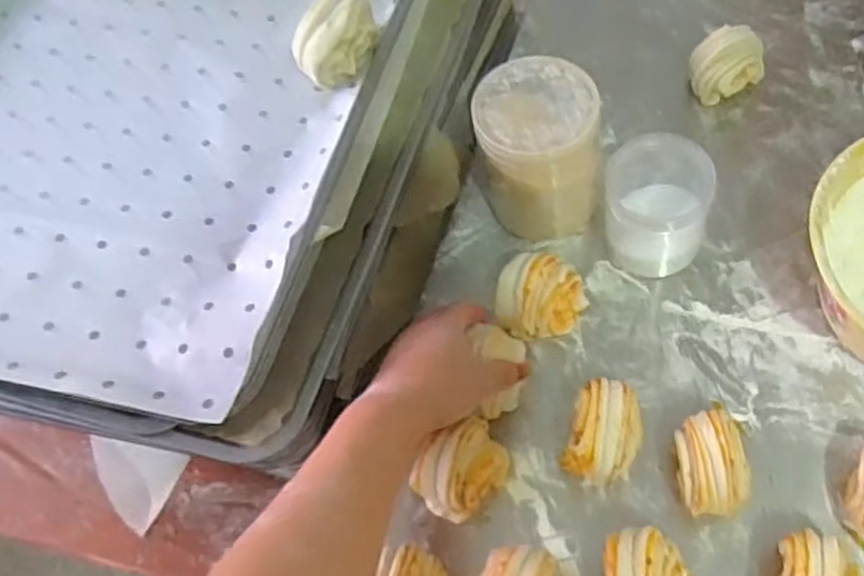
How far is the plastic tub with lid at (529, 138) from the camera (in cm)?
61.6
